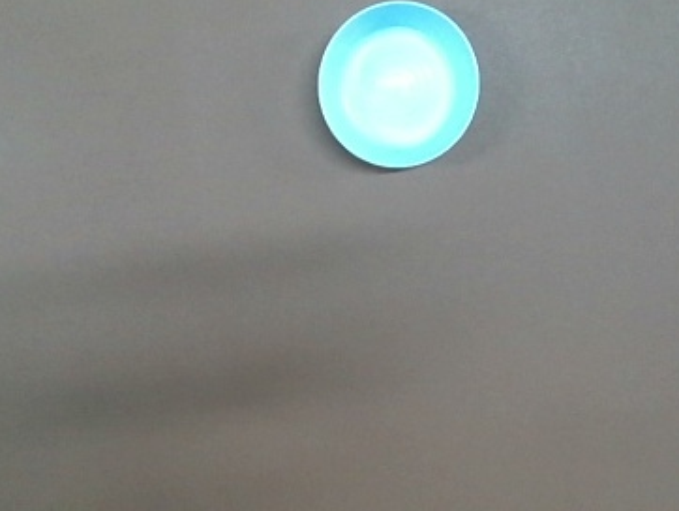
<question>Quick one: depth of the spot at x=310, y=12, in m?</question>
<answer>0.583 metres</answer>
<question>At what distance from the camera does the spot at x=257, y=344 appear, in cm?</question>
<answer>62.8 centimetres</answer>
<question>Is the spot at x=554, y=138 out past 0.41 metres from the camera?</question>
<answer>yes</answer>
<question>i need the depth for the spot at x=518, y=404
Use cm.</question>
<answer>62.6 centimetres</answer>
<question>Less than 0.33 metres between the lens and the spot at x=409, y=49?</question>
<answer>no</answer>
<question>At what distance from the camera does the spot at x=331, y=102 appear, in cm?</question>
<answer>57.7 centimetres</answer>
